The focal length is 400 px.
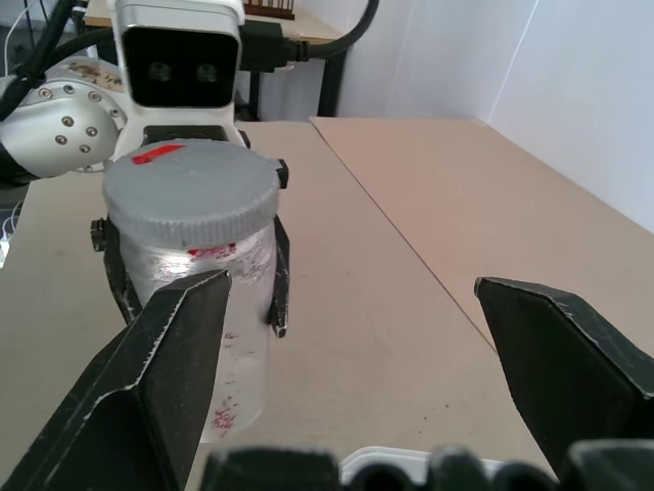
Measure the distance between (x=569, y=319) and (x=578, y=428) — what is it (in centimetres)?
1.8

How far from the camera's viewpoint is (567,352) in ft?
0.227

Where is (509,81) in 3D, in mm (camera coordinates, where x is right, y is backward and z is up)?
(347, -743, 304)

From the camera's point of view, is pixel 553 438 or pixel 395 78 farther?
pixel 395 78

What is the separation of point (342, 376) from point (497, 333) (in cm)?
22.7

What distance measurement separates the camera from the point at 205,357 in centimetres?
8.4

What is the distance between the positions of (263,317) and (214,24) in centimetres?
10.8

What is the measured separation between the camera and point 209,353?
0.087 m

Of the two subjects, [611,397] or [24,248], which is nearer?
[611,397]

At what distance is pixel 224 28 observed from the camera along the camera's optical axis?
0.481 ft

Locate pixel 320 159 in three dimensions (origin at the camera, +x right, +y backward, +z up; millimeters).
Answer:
(-3, -598, 127)

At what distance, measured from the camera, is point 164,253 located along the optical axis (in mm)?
113

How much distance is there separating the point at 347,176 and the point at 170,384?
1.705ft

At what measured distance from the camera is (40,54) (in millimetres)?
172

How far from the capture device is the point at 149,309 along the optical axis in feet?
0.233

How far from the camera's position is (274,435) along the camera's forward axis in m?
0.261

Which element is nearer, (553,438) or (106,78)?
(553,438)

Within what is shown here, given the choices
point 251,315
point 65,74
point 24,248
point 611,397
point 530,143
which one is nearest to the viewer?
point 611,397

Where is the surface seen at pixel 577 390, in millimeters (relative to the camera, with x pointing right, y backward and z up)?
(43, -67, -25)

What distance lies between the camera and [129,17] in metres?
0.137

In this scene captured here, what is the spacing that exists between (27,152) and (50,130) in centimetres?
2.1

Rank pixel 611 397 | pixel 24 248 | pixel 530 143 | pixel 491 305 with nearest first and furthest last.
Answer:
pixel 611 397
pixel 491 305
pixel 24 248
pixel 530 143

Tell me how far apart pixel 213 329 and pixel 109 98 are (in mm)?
190
